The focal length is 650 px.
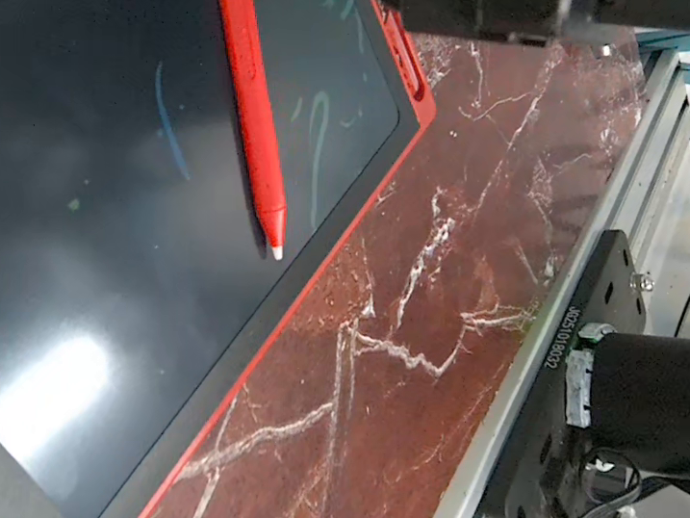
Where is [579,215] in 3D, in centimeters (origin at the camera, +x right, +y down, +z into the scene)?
(13.2, -2.6, 40.1)

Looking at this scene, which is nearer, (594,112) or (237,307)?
(237,307)

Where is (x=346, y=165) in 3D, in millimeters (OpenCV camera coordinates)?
(-1, -31, 224)

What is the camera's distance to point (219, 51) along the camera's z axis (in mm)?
178

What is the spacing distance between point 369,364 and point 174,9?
135 mm

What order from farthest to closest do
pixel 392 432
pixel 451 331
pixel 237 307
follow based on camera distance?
pixel 451 331
pixel 392 432
pixel 237 307

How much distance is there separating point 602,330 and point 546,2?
0.971 feet

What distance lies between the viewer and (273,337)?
7.78 inches

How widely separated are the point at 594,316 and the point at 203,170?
27.8 centimetres

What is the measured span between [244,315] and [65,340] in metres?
0.06

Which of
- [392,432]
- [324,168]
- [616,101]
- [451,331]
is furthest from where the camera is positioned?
[616,101]

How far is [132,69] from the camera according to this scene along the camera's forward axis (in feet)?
0.51

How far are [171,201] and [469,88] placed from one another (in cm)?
17.7

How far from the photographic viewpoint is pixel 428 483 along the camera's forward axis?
0.896ft

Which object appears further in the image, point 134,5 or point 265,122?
point 265,122

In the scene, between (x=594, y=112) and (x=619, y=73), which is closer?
(x=594, y=112)

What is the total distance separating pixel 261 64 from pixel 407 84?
0.08 m

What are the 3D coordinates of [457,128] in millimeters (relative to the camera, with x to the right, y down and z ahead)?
(47, -55, 292)

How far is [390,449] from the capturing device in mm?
252

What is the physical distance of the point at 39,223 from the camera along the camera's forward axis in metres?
0.14

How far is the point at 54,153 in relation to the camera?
0.456 feet

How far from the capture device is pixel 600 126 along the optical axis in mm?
426

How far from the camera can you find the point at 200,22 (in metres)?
0.17
